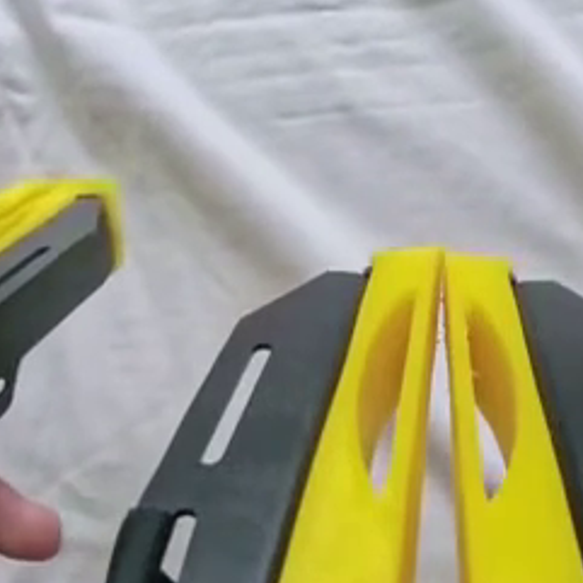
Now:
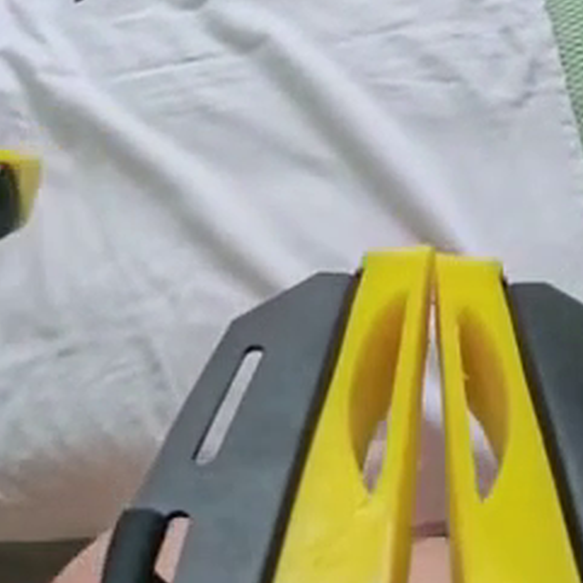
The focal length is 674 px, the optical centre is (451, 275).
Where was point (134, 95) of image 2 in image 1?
[217, 66]
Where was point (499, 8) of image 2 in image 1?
out of view
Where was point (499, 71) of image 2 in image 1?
out of view
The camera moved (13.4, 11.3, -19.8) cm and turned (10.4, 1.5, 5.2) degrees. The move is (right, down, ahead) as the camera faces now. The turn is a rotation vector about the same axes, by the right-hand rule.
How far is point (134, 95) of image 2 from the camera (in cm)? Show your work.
Match in image 1: (217, 66)
Lens distortion: too large to triangulate
Estimated depth ~ 50.2 cm
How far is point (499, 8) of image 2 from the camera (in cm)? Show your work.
Match in image 1: out of view, so can't triangulate
Estimated depth ~ 49.2 cm
